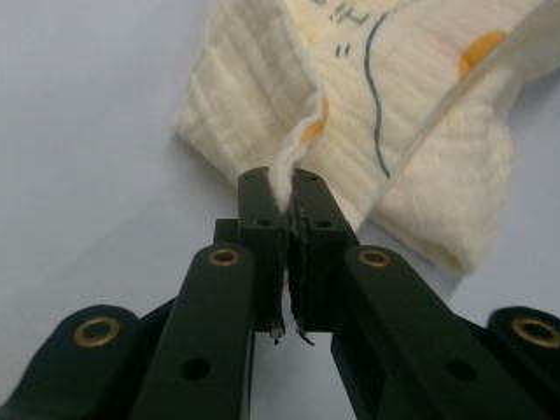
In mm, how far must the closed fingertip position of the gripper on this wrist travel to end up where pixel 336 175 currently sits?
23

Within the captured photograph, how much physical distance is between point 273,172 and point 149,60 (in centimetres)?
8.6

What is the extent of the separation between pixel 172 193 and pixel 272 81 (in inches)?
1.98

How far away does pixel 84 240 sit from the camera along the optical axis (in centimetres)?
11.5

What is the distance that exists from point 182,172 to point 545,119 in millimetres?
183

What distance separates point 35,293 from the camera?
105mm

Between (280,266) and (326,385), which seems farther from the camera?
(326,385)

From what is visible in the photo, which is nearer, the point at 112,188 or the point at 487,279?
the point at 112,188

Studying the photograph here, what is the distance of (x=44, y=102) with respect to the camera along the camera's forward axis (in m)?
0.13

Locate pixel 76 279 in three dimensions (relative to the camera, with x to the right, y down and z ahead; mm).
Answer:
(-62, 21, 110)

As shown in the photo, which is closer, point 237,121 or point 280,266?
point 280,266

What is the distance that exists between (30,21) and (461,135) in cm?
16.6

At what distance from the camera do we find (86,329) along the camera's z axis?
5.8cm

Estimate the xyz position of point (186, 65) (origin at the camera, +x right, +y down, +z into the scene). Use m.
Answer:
(-0.039, -0.060, 0.154)

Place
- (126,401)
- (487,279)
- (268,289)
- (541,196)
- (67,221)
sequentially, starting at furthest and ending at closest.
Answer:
1. (541,196)
2. (487,279)
3. (67,221)
4. (268,289)
5. (126,401)

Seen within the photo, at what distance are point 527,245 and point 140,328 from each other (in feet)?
0.53

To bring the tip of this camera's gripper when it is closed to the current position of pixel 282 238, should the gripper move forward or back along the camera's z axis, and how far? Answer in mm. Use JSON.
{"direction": "back", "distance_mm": 25}

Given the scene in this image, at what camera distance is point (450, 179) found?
0.12m

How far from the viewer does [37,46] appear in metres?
0.14

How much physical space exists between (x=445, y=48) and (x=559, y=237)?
0.320ft

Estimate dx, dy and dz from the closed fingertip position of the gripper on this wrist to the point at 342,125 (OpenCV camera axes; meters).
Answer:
(0.018, -0.030, 0.013)

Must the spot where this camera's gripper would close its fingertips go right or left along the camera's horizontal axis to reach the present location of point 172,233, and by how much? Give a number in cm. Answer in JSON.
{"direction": "left", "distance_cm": 3.7}

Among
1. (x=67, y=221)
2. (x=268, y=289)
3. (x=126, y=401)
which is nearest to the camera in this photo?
(x=126, y=401)

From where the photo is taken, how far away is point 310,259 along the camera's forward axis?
0.270 feet

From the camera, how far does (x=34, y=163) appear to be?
12.1 centimetres

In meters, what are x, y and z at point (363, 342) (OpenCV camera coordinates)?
(0.015, 0.025, 0.072)

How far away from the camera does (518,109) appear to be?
0.649 ft
